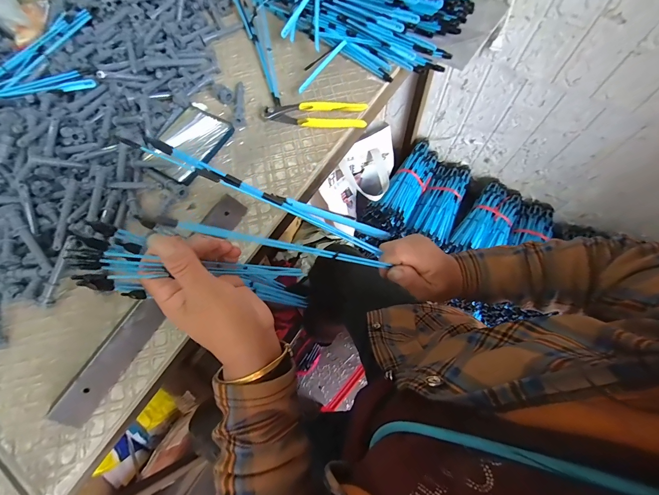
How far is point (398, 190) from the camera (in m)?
0.839
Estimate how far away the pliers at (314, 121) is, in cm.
48.1
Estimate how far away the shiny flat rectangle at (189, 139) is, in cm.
47.1
